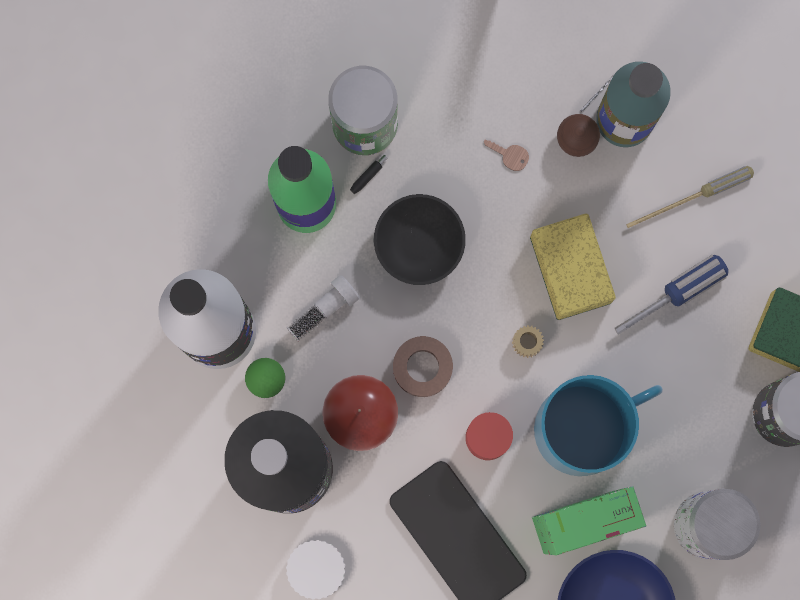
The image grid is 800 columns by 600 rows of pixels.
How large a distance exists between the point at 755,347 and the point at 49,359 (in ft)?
2.29

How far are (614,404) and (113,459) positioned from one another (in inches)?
19.64

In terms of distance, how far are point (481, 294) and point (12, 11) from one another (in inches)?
21.87

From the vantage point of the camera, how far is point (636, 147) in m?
2.11

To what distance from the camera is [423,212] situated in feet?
6.87

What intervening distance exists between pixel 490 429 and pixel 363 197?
0.27 m

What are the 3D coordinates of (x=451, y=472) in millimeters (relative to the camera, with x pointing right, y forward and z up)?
(51, 2064, -170)

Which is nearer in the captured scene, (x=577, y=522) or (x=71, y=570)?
(x=577, y=522)

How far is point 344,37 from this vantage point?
212.2 cm

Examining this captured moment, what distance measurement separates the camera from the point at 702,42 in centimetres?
212.1

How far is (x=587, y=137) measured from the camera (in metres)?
2.07

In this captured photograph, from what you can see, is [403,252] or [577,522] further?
[403,252]

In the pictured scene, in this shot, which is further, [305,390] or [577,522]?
[305,390]

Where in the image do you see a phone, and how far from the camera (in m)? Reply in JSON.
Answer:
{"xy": [457, 535], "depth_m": 2.057}

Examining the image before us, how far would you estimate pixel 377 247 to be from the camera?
2.07 metres

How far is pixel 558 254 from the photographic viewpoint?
2.06 meters

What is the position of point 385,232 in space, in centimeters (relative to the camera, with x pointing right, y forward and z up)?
(-1.4, 208.6, 6.7)

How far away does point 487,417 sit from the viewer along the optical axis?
2025 millimetres

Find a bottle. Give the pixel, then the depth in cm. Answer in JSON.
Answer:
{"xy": [633, 104], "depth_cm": 196.0}
